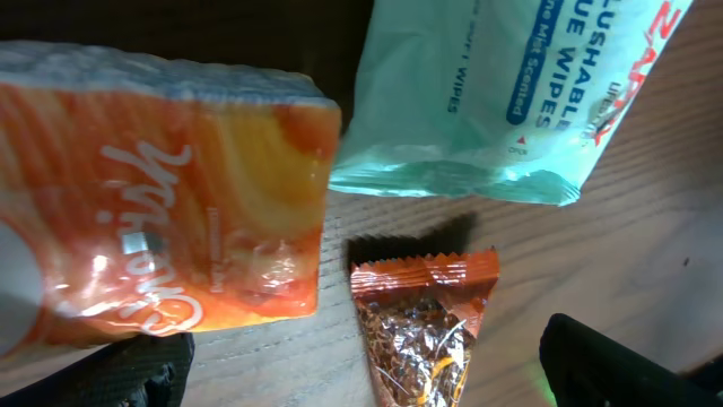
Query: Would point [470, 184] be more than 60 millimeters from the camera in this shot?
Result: Yes
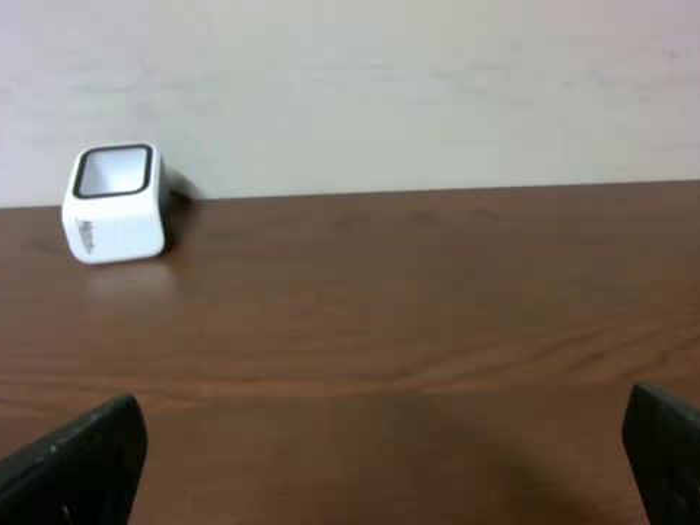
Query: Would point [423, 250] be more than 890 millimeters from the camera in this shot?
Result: No
